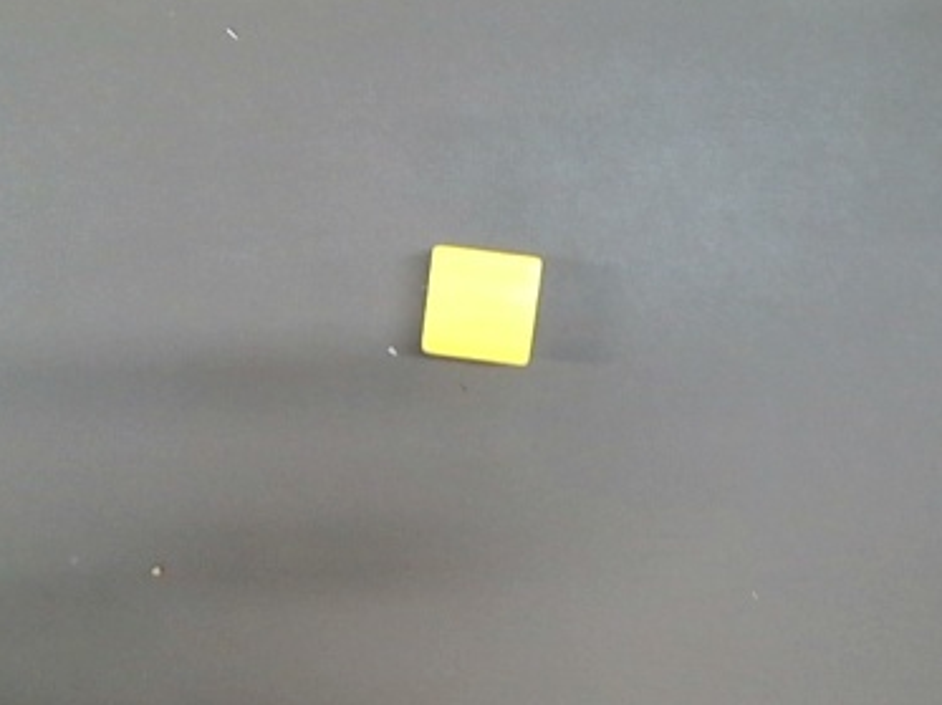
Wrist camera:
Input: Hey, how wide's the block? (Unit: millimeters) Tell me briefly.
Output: Roughly 49 mm.
